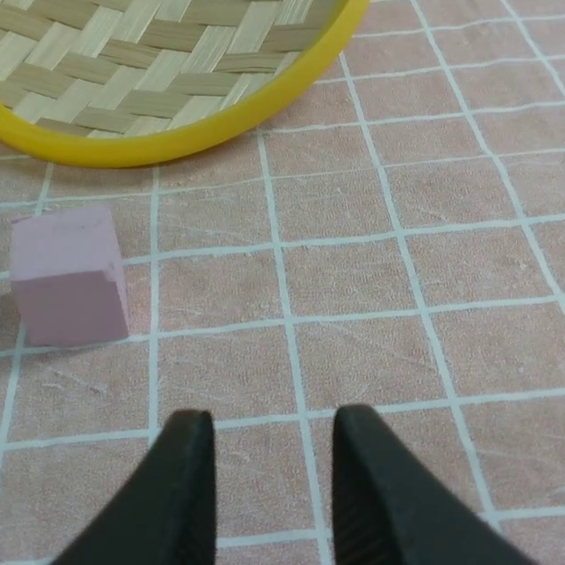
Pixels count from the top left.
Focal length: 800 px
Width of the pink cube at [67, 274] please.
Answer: Somewhere near 3.6cm.
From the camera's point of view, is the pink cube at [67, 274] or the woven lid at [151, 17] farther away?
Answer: The woven lid is the farther one.
